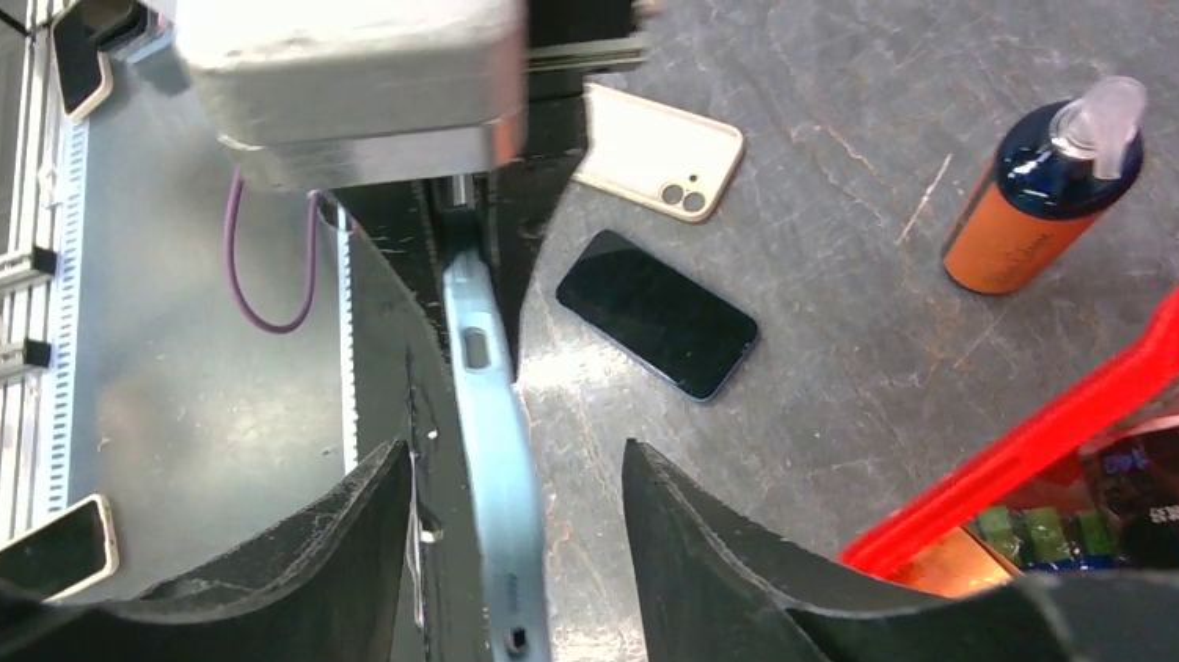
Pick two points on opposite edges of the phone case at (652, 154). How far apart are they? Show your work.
Physical size: about 8.2 cm
Edges: (638, 203), (668, 105)
Apparent size = sqrt((668 - 638)^2 + (203 - 105)^2) = 102 px
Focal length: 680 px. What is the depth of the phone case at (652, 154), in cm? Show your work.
Distance from the camera = focal length * physical size / apparent size = 680 * 8.2 / 102 = 54.7 cm
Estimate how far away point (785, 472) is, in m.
0.45
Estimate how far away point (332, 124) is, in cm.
8.8
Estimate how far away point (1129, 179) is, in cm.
29.4
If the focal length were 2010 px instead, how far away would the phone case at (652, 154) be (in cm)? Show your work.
Distance from the camera = focal length * physical size / apparent size = 2010 * 8.2 / 102 = 161.6 cm
